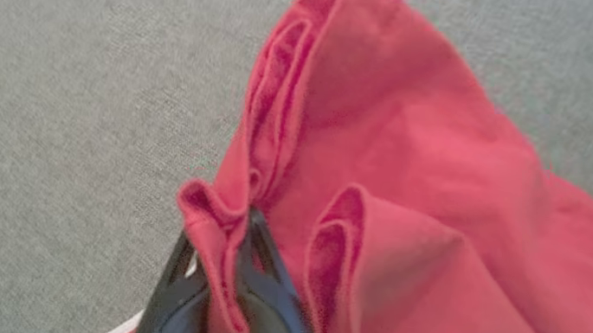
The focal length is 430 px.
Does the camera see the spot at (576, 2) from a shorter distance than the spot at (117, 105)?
Yes

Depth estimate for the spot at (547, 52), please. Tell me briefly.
Approximately 6.5 inches.

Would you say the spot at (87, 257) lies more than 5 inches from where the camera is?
Yes

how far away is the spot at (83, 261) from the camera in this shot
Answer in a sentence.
It's 7.2 inches away.

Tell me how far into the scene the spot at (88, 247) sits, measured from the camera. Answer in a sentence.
I'd estimate 7.3 inches.

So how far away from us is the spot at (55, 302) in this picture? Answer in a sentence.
Its depth is about 7.1 inches.

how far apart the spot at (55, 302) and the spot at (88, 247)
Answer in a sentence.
That's roughly 1.2 inches.

